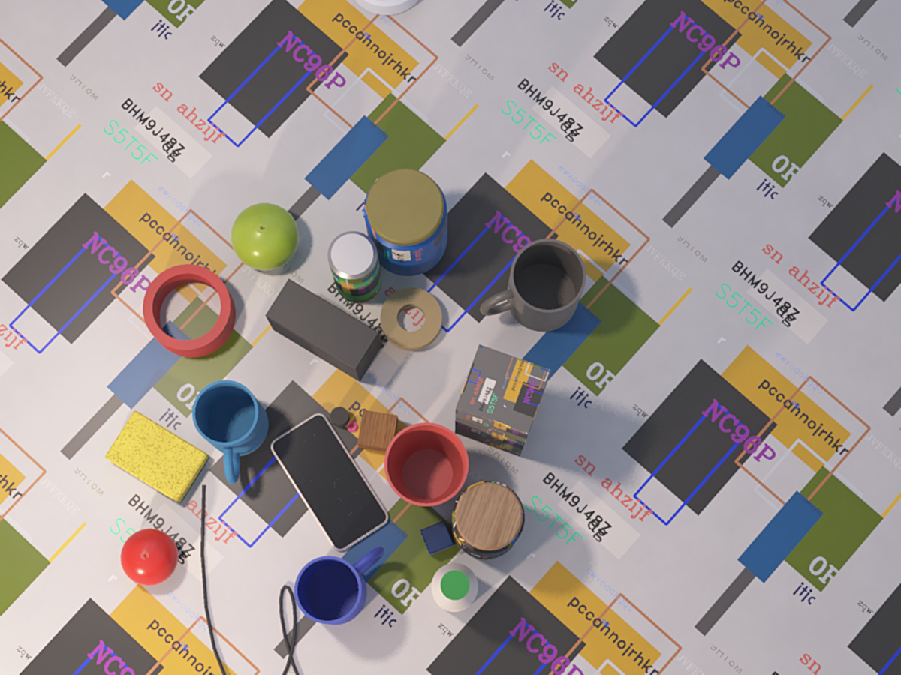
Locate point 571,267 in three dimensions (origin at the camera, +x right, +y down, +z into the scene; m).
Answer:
(0.135, -0.078, 1.824)

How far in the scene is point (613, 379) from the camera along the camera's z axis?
6.077 feet

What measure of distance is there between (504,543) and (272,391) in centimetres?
34.6

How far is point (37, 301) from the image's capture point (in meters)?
1.867

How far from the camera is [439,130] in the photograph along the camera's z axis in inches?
75.02

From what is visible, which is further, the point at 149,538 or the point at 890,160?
the point at 890,160

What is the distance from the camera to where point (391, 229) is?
1.729 m

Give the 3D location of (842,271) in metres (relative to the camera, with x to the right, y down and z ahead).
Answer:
(0.449, -0.076, 1.876)

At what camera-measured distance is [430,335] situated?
6.042 feet

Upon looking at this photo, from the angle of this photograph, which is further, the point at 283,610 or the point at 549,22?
the point at 549,22

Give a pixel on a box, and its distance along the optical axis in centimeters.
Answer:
[324, 330], 177.4 centimeters

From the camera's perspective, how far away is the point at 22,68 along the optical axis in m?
1.918

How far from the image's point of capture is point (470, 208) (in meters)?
1.888

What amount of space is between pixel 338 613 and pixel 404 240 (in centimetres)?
41.9

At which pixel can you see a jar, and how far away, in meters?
[407,221], 1.731 meters

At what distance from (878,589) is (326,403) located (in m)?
0.647

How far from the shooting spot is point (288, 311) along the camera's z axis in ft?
5.833

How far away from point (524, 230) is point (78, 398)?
0.541 meters

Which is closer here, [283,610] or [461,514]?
[461,514]
